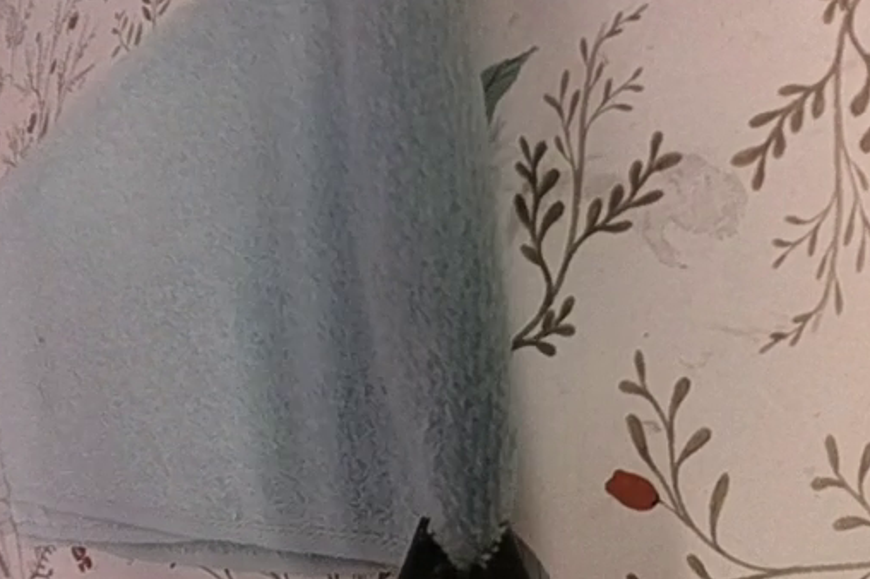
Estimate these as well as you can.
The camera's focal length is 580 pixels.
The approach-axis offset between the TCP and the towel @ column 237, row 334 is 2.5 inches.
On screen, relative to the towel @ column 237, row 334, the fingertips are lower.
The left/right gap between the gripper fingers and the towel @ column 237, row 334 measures 2.5 inches left.
